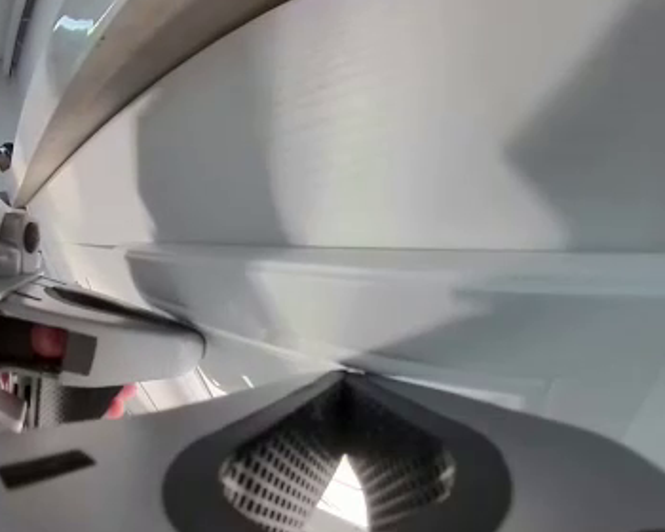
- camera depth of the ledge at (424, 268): 91 mm.
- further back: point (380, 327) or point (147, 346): Point (147, 346).
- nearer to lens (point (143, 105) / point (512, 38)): Point (512, 38).
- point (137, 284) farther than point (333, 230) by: 87 mm.
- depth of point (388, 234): 96 mm.
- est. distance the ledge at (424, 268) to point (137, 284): 200 mm.
